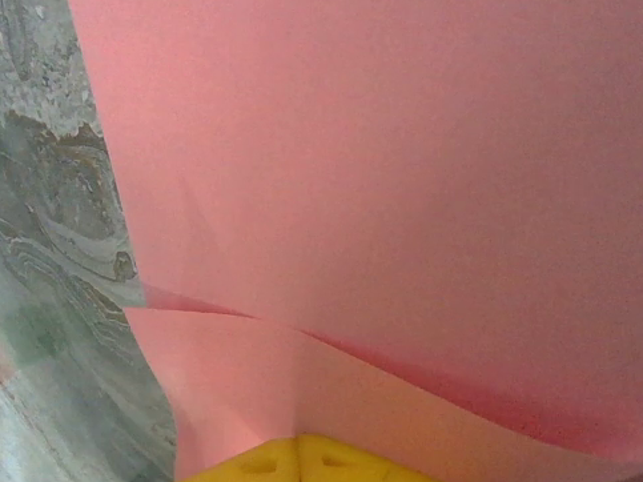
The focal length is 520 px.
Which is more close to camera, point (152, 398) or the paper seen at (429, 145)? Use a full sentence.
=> Of point (152, 398) and the paper seen at (429, 145), the camera is closer to the paper seen at (429, 145).
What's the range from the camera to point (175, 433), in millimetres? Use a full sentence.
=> The distance from the camera to point (175, 433) is 125 mm.
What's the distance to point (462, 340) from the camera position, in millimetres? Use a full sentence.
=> The z-distance from the camera to point (462, 340) is 64 mm.
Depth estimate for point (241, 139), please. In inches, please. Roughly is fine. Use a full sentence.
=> Seen from the camera, point (241, 139) lies at a depth of 3 in.
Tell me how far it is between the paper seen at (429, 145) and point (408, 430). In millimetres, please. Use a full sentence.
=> The distance from the paper seen at (429, 145) to point (408, 430) is 41 mm.
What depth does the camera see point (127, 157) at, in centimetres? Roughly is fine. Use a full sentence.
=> In camera coordinates, point (127, 157) has a depth of 10 cm.
